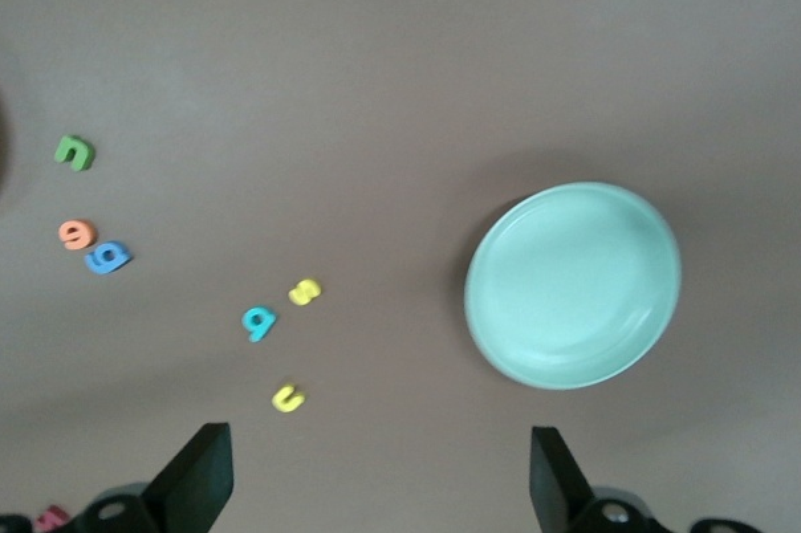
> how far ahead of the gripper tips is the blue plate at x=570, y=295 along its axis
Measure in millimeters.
326 millimeters
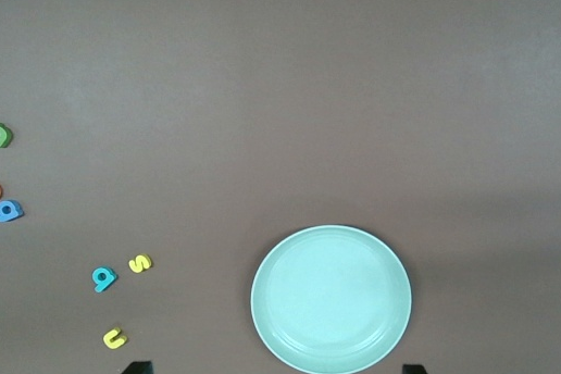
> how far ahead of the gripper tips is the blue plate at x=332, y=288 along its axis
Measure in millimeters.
367 millimeters
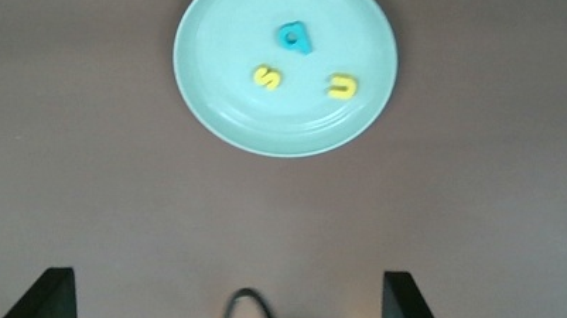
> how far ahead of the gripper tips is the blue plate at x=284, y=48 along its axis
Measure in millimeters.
341 millimeters
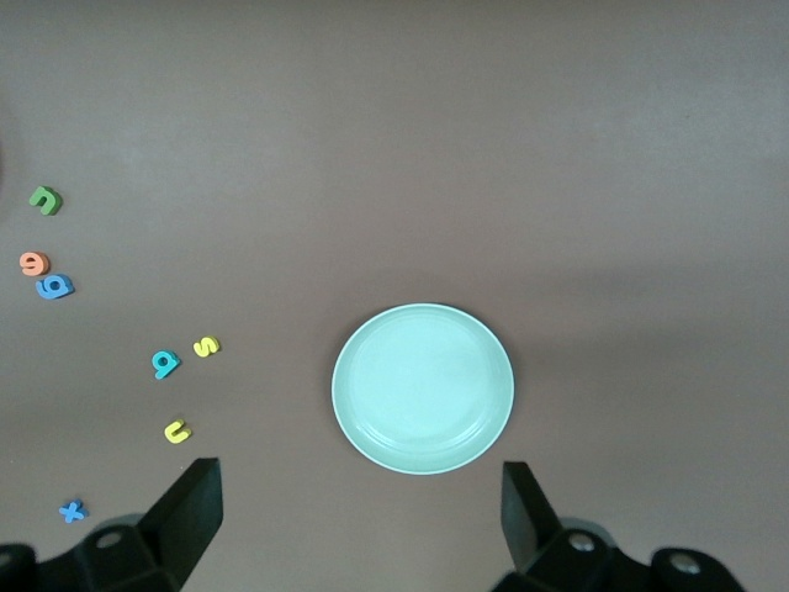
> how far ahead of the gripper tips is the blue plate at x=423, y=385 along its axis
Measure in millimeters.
367 millimeters
